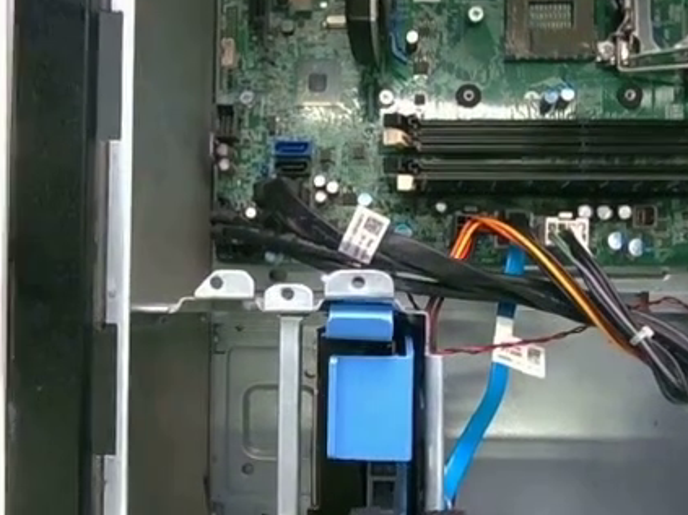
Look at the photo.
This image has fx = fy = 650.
camera-to-pixel column 488, row 233 distance (mm): 273
d(pixel column 59, row 155, pixel column 52, row 93) (mm): 15
range pixel column 212, row 400 to pixel column 488, row 233 (mm): 158
camera depth of pixel column 59, row 155 (mm): 154
lens-to-pixel column 552, row 242 distance (mm): 275
